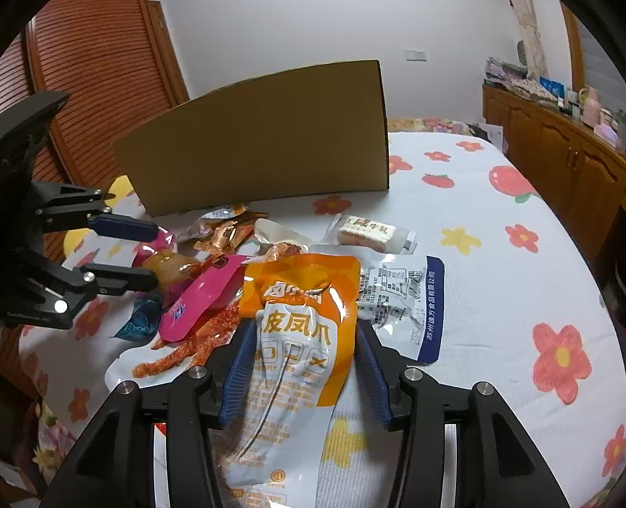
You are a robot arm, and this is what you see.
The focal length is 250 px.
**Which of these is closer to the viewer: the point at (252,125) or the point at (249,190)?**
point at (252,125)

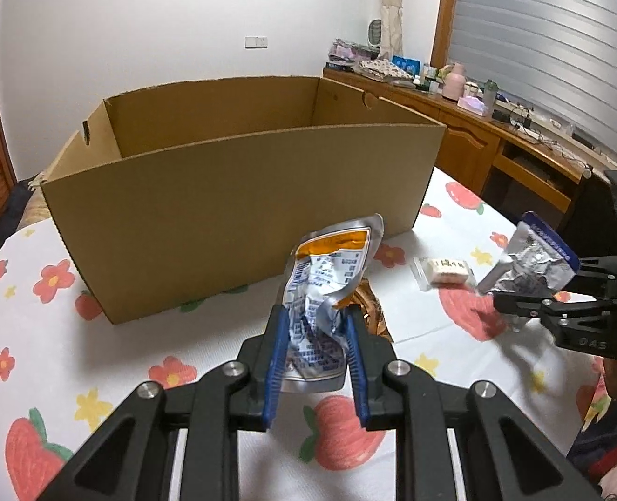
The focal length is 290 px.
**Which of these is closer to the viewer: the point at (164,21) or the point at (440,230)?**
point at (440,230)

